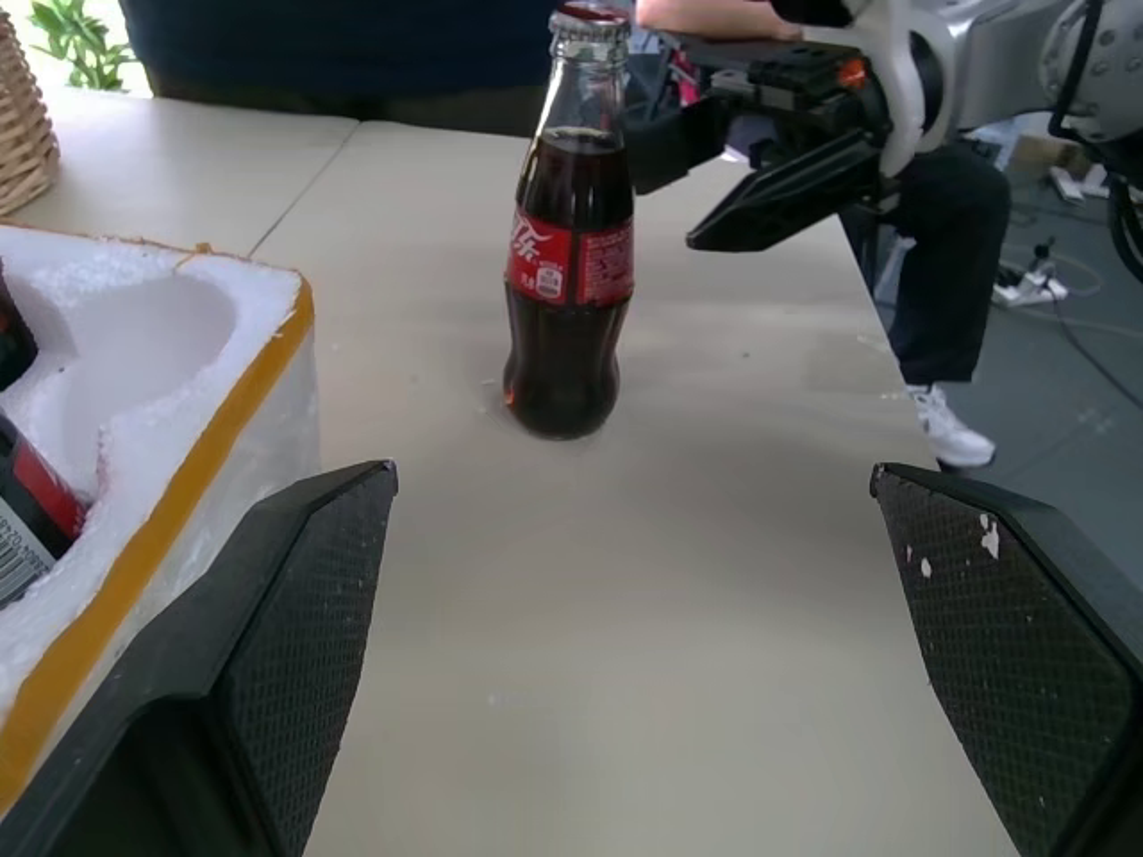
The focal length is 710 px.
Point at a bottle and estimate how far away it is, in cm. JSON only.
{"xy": [568, 281], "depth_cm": 28.4}
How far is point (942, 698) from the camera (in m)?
0.085
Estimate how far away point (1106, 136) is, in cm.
31.8
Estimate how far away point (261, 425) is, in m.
0.224
